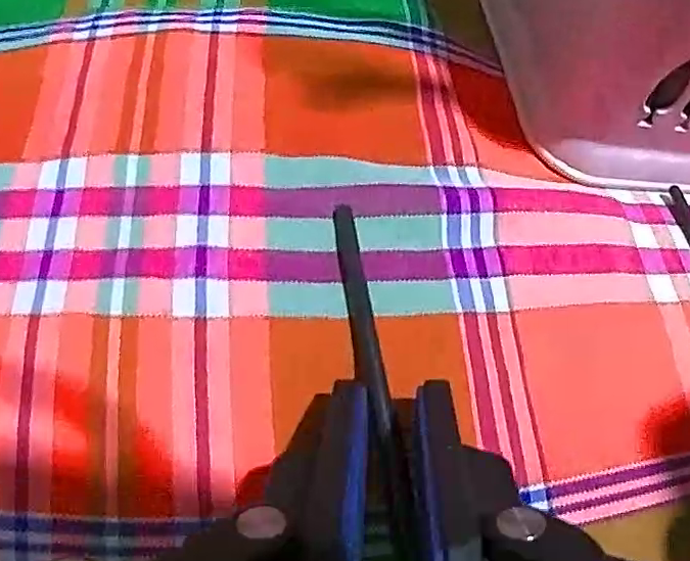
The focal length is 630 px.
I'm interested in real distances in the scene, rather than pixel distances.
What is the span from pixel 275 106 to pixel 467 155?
53mm

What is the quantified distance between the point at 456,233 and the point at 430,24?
0.257ft

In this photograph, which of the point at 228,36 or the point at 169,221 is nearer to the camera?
the point at 169,221

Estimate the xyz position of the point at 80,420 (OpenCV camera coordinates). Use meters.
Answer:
(-0.052, 0.028, 0.114)

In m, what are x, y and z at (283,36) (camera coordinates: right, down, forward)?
(-0.018, -0.070, 0.171)

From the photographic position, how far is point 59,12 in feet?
0.542

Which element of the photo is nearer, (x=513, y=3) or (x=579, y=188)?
(x=579, y=188)

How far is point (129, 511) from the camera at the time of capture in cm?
10.8

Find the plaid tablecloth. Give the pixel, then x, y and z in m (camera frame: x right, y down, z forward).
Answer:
[88, 107], at (-0.067, -0.044, 0.150)

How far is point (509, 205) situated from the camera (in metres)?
0.158

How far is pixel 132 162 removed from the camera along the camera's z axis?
0.474ft

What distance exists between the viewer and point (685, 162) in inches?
6.73

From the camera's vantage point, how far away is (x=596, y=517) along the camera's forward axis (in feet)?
0.400

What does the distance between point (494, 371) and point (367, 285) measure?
0.112ft

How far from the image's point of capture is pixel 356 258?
14.2 centimetres

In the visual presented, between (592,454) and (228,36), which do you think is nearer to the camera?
(592,454)

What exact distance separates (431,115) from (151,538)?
12.6 cm

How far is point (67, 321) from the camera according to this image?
12.3 centimetres

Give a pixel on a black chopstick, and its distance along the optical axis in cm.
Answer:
(357,298), 13.8 cm
